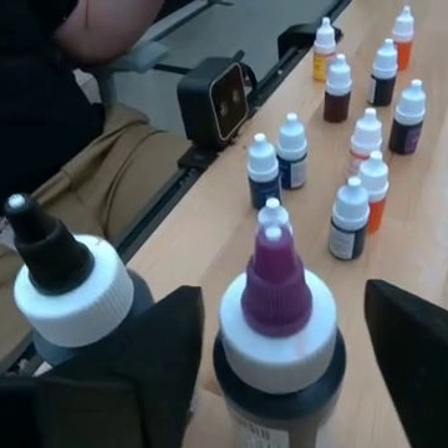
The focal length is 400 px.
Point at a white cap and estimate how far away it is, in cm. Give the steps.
Location: (373, 168)
Edge pixels: (367, 160), (385, 197)
Apparent span = √((385 - 367)² + (197 - 160)²) = 41 px
Real span ≈ 2.2 cm
Distance = focal length · real span / apparent span = 400 · 2.2 / 41 = 21.5 cm
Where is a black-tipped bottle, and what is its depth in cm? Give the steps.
Location: (77, 291)
Edge pixels: (15, 298), (99, 238)
Apparent span = √((99 - 15)² + (298 - 238)²) = 103 px
Real span ≈ 2.4 cm
Distance = focal length · real span / apparent span = 400 · 2.4 / 103 = 9.3 cm
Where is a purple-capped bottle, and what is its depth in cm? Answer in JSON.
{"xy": [279, 359], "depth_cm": 8.4}
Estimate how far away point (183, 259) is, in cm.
22.8
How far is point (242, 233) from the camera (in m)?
0.237
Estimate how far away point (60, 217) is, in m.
0.572
